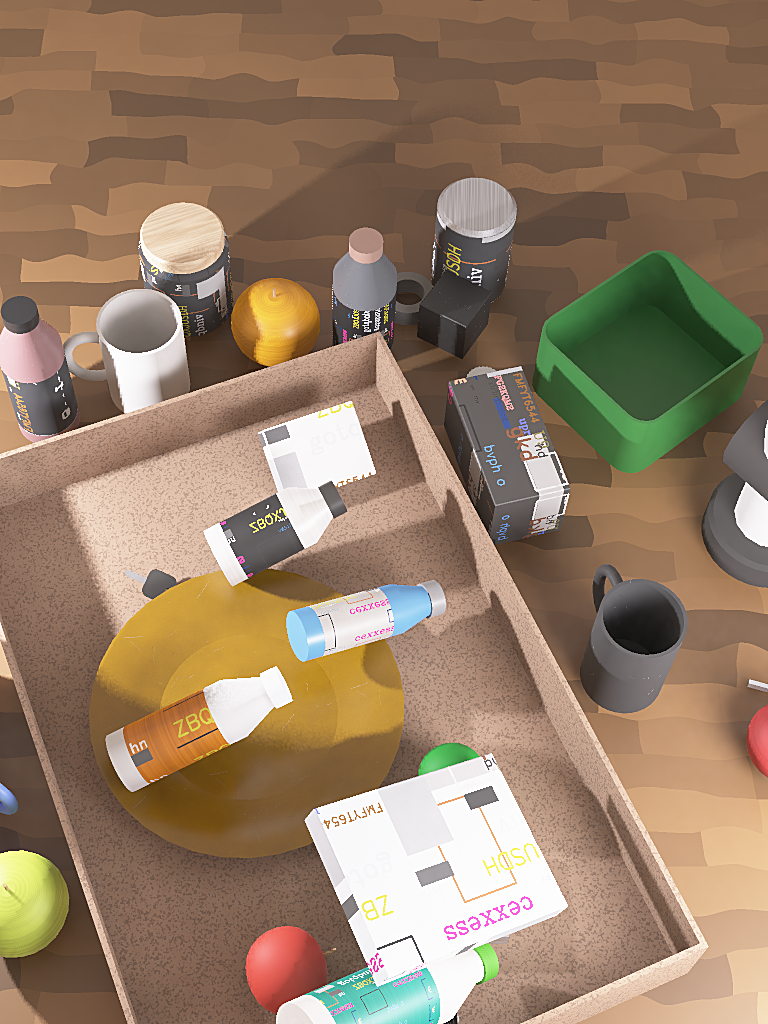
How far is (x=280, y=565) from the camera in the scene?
4.325ft

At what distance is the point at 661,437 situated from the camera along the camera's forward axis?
135.3 centimetres

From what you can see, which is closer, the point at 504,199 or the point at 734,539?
the point at 734,539

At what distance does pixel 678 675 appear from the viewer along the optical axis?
1.279 meters

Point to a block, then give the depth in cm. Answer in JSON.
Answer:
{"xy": [454, 314], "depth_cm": 140.8}

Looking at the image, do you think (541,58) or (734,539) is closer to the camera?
(734,539)

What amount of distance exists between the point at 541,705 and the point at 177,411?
0.407 meters

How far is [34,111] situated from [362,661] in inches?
28.86

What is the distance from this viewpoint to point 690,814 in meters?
1.215

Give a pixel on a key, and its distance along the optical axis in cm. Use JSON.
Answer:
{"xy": [153, 582], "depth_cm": 129.0}

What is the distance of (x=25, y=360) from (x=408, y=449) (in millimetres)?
350

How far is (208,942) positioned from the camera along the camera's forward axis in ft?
3.765

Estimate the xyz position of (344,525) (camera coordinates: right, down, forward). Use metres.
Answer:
(-0.035, 0.012, 1.341)

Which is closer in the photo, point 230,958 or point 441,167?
point 230,958

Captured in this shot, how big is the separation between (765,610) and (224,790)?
1.612 feet

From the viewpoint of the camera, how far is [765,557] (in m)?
1.301

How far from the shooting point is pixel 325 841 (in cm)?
106.6

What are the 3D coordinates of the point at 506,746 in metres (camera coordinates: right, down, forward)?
(0.100, 0.192, 1.237)

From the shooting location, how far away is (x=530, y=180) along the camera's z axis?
1.566 metres
